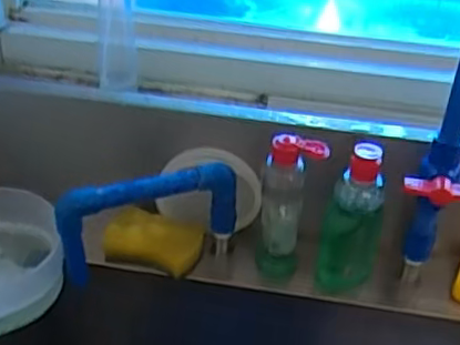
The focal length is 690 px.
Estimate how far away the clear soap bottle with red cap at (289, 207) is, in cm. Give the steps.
Edges: (303, 137), (263, 277)
Physical size ≈ 14.9 cm
Size in the image = √((303 − 263)² + (277 − 137)²) = 146 px
Depth = focal length × physical size / size in the image = 690 × 14.9 / 146 = 70.4 cm
